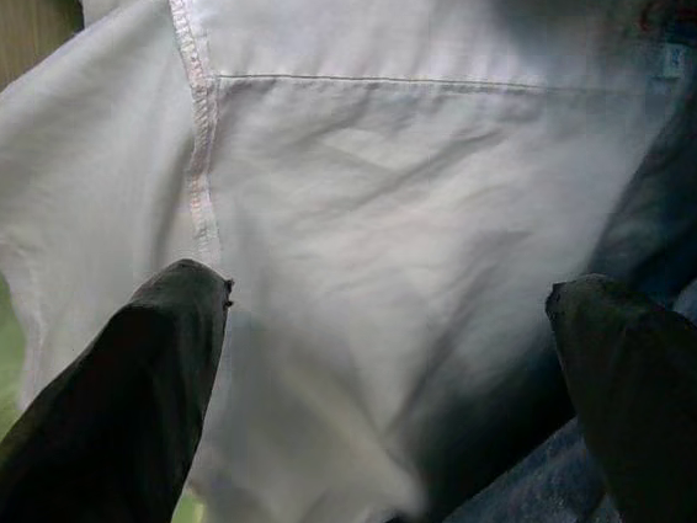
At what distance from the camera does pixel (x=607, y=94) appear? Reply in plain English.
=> The depth of pixel (x=607, y=94) is 8.0 inches.
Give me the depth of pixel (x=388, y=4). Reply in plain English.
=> Measured from the camera, pixel (x=388, y=4) is 6.2 inches away.
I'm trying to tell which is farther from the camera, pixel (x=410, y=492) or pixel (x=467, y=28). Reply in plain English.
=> Of the two, pixel (x=410, y=492) and pixel (x=467, y=28), the farther is pixel (x=410, y=492).
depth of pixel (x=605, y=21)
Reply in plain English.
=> In this image, the depth of pixel (x=605, y=21) is roughly 7.3 inches.
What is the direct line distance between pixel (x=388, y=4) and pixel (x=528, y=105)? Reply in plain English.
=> The distance separating pixel (x=388, y=4) and pixel (x=528, y=105) is roughly 2.9 inches.
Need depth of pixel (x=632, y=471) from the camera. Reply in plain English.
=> From where the picture was taken, pixel (x=632, y=471) is about 2.9 inches away.
